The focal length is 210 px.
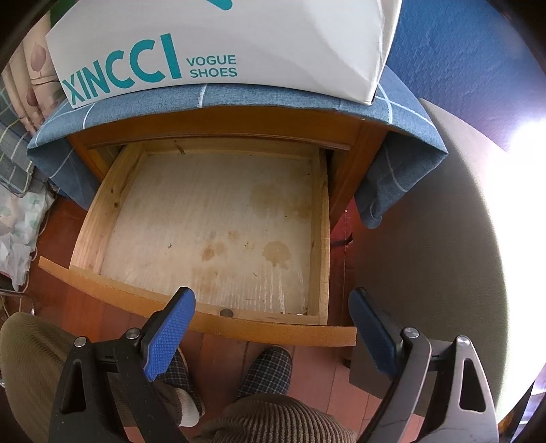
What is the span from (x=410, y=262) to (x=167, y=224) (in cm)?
35.3

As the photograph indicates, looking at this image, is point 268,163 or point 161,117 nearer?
point 161,117

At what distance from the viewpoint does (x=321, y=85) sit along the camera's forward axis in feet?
0.30

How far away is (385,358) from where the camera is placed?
0.06m

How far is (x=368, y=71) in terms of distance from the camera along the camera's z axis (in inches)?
3.02

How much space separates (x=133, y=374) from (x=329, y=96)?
0.16m

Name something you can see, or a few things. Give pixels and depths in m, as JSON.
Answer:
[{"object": "glossier orange-brown cabinet", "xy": [345, 163], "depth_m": 0.215}]

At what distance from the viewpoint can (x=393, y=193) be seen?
178mm

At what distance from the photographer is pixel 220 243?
0.29 m

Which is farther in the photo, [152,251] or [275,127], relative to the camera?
[152,251]

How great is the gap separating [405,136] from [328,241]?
0.445ft

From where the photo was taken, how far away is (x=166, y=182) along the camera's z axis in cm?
33.3

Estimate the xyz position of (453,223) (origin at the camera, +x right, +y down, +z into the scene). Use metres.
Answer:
(0.184, -0.008, 0.154)

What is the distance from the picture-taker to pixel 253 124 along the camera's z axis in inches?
7.17

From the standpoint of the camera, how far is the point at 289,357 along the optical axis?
0.41 metres

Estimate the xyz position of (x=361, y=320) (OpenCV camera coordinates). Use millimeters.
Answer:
(43, 43, 89)

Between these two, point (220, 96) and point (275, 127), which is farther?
point (275, 127)

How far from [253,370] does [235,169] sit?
402mm
